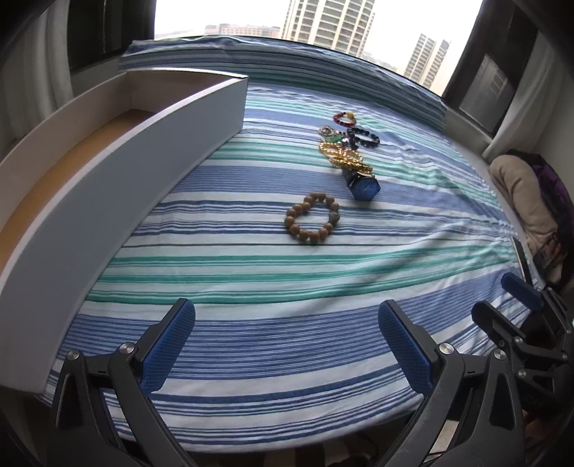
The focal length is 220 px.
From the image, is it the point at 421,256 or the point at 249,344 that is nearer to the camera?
the point at 249,344

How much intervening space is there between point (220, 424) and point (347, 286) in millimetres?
175

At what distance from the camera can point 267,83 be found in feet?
1.72

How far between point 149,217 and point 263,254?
13.7 cm

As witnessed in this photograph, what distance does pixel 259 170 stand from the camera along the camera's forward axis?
0.29m

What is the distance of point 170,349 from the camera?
80 millimetres

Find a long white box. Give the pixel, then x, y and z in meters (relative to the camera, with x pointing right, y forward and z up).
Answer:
[118,162], at (-0.143, 0.143, 0.065)

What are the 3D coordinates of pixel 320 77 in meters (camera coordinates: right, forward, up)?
(0.107, 0.538, 0.487)

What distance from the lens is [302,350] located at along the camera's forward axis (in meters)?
0.17

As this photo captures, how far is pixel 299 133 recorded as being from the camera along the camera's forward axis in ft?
1.23

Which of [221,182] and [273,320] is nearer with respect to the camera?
[273,320]

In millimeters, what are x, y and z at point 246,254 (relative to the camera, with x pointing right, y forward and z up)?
(-37, 216, -17)

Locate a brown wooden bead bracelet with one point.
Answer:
(311, 218)

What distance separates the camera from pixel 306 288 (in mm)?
208

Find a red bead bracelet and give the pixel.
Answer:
[343,118]

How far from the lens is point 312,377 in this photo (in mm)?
160

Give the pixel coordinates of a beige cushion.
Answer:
(520, 194)

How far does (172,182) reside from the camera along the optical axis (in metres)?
0.24

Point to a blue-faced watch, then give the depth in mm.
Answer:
[364,186], 277 mm

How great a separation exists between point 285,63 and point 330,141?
0.36 meters

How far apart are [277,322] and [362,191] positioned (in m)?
0.20

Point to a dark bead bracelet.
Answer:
[362,137]

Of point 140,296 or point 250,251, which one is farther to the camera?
point 250,251
